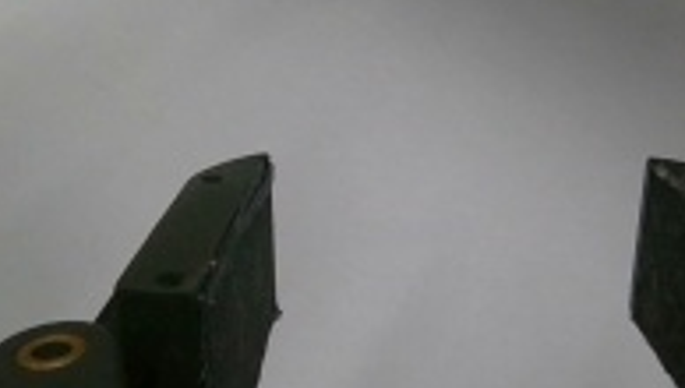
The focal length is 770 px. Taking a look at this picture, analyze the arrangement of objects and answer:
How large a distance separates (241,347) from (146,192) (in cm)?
12.1

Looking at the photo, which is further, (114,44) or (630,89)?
(630,89)

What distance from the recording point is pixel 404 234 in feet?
0.695

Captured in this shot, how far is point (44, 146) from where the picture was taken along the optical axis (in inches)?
8.04

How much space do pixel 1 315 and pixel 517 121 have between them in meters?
0.155

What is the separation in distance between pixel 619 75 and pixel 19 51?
190mm

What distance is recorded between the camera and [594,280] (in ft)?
0.709

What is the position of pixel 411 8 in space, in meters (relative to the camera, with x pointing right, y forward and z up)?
(0.023, 0.256, 0.062)

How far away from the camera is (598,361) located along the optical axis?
20.3cm

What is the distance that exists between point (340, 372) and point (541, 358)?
55mm

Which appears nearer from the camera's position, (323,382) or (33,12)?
(323,382)

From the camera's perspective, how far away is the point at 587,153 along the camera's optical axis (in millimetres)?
239

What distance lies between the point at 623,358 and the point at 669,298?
0.396 feet

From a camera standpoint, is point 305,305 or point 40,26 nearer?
point 305,305

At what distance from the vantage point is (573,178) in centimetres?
23.4

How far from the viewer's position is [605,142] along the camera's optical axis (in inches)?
9.58

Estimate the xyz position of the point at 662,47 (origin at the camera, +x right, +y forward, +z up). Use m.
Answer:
(0.115, 0.270, 0.053)

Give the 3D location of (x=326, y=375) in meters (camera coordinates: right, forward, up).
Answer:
(-0.004, 0.187, -0.044)

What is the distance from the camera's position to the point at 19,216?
0.193 metres

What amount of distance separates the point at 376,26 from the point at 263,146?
61 millimetres

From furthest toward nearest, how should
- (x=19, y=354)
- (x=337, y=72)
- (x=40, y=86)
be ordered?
(x=337, y=72)
(x=40, y=86)
(x=19, y=354)

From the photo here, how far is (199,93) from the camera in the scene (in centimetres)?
22.2

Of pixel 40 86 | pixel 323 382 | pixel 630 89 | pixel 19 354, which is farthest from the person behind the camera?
pixel 630 89
